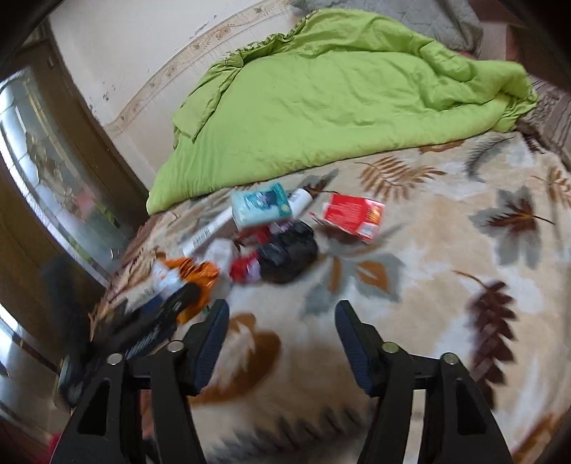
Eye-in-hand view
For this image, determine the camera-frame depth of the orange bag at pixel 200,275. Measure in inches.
8.3 inches
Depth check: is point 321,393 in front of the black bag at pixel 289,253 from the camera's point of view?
Yes
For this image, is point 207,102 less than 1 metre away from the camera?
Yes
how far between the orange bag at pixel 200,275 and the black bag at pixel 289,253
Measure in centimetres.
9.7 centimetres
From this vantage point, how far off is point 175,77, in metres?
0.671 metres
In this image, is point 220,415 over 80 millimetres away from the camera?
Yes
